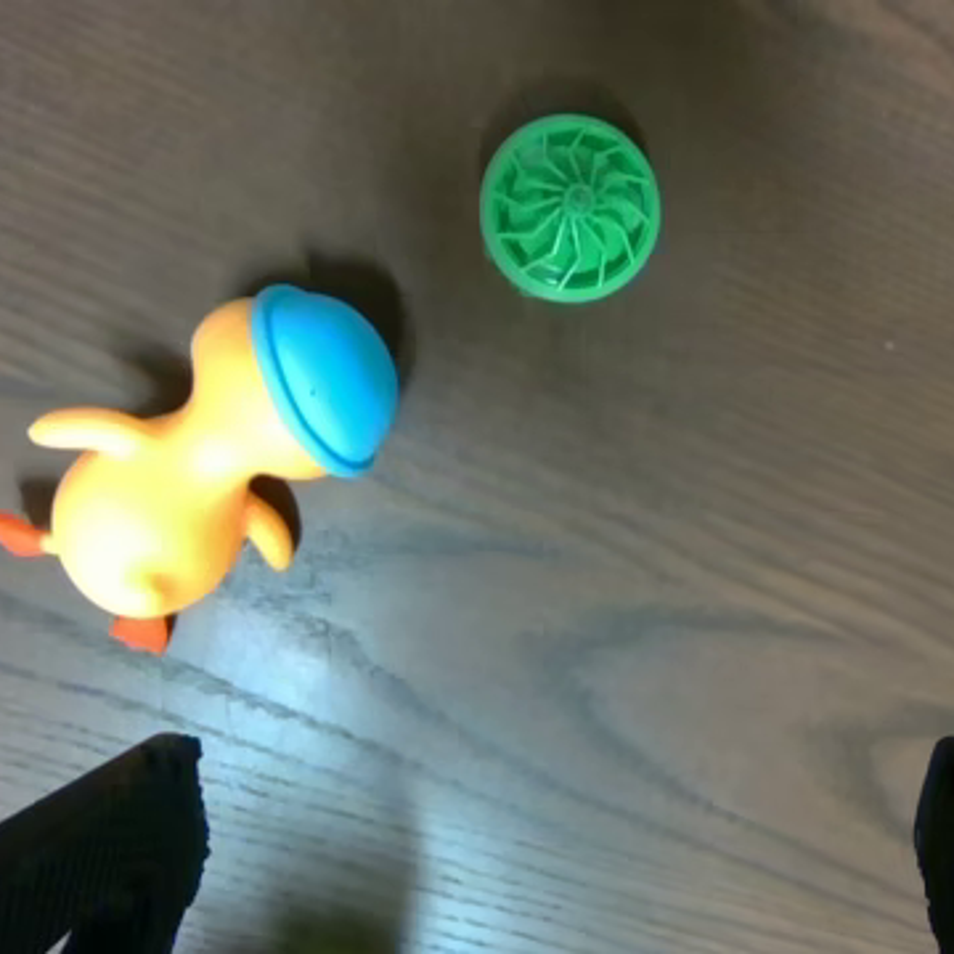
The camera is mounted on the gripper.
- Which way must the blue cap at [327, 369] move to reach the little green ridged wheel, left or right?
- right
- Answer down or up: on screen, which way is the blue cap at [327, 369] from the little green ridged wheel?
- down
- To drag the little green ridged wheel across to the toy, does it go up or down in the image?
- down
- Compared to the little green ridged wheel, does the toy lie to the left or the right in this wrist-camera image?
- left
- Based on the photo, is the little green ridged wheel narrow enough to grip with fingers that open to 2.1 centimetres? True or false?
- false
